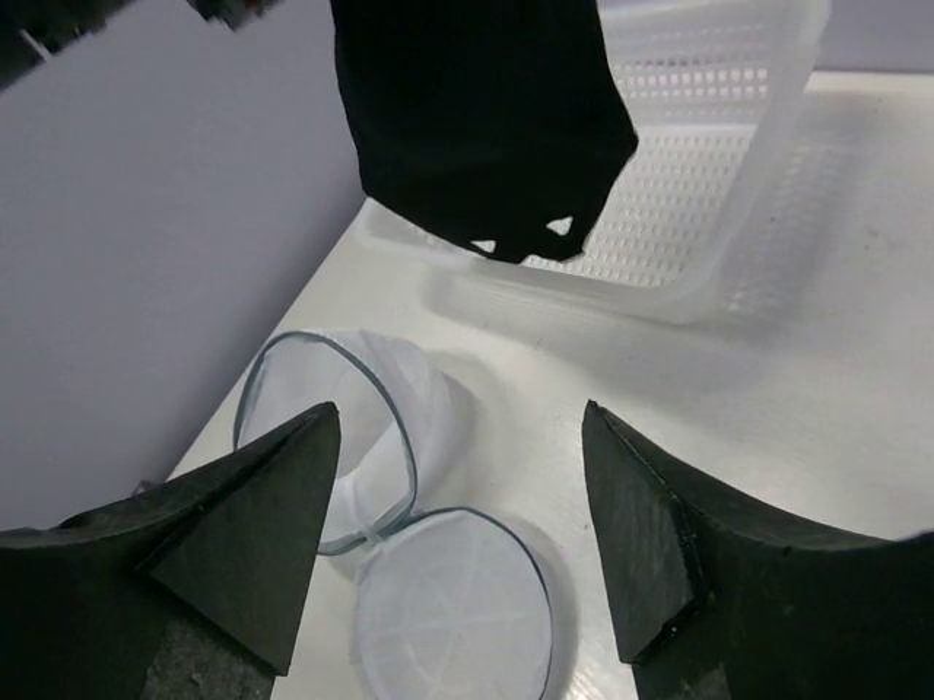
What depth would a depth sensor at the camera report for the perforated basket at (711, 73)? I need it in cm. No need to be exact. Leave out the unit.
47
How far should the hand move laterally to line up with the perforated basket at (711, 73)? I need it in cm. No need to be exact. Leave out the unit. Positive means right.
19
